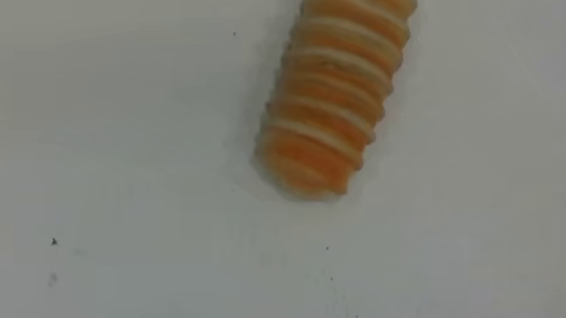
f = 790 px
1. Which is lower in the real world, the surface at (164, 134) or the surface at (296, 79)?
surface at (164, 134)
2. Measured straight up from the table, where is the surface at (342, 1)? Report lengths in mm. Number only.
41
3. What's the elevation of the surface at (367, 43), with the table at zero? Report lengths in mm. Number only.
40
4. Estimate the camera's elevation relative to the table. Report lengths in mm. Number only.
430
